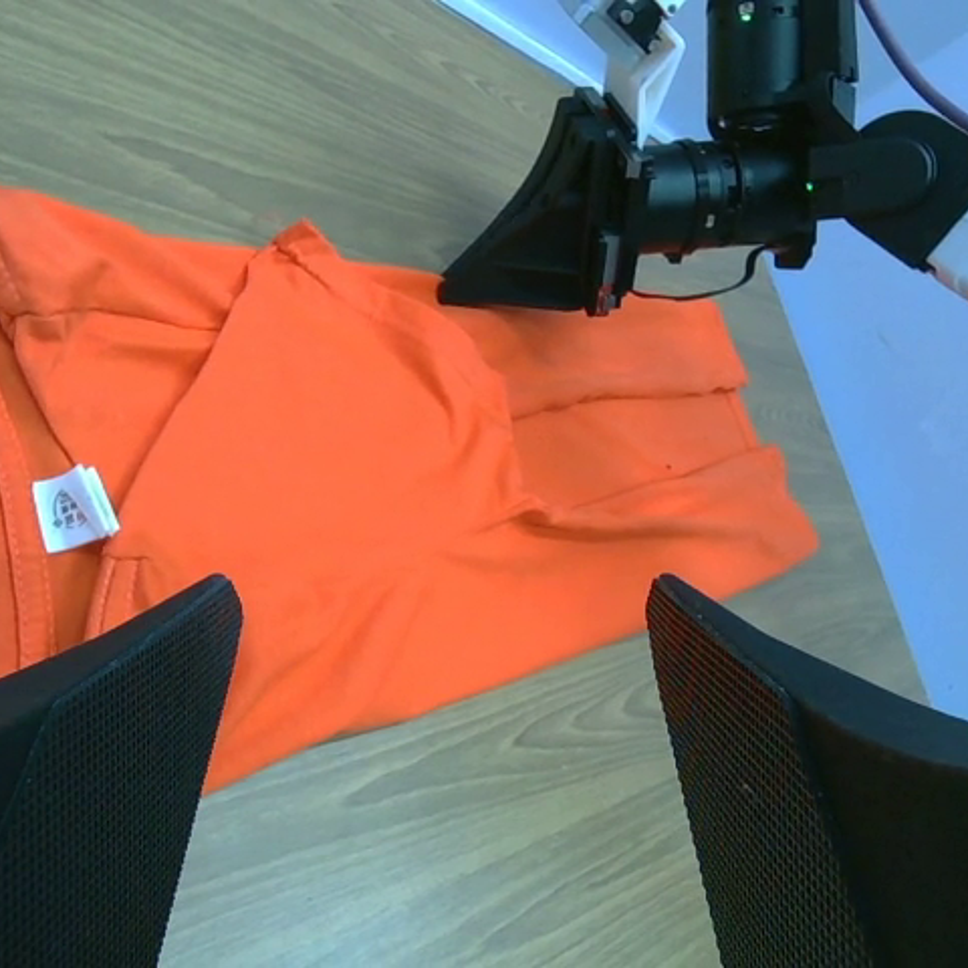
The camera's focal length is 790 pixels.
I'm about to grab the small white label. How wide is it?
roughly 2.4 centimeters

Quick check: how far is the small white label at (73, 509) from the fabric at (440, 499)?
roughly 17.4 centimeters

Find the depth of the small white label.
roughly 26.2 centimeters

